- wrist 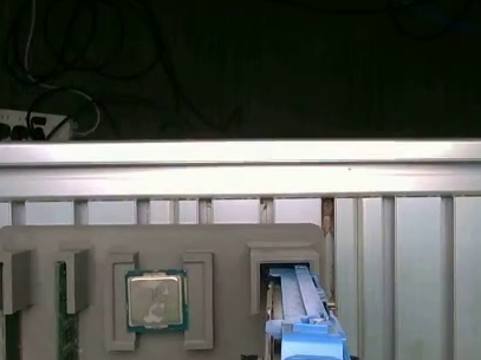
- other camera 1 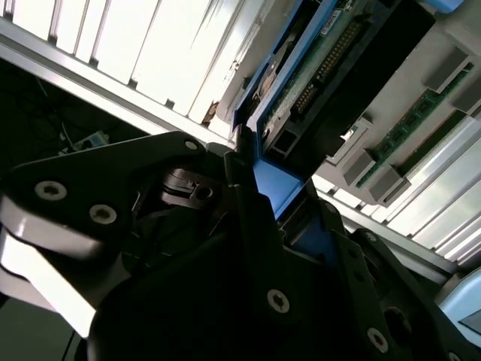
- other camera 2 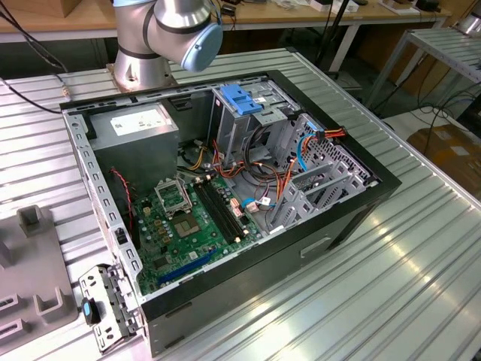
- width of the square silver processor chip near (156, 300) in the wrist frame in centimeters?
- 3.5 cm
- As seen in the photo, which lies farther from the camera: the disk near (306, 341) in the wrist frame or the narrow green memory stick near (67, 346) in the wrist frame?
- The narrow green memory stick
